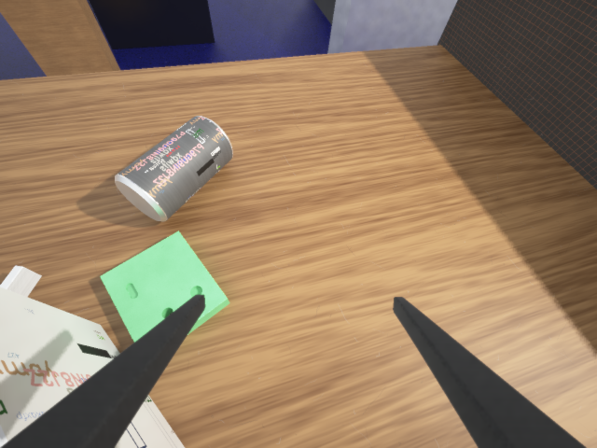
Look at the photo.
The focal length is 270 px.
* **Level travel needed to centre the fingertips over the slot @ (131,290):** 0.155 m
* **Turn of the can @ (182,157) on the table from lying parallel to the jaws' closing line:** 60°
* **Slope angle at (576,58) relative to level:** 90°
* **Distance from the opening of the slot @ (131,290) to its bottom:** 0.003 m
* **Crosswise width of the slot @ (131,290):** 0.007 m
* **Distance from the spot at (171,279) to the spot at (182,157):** 0.128 m
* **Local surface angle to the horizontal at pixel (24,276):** 90°
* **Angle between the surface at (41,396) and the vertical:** 0°
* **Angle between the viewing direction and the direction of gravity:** 32°
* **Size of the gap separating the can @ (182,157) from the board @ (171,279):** 0.018 m
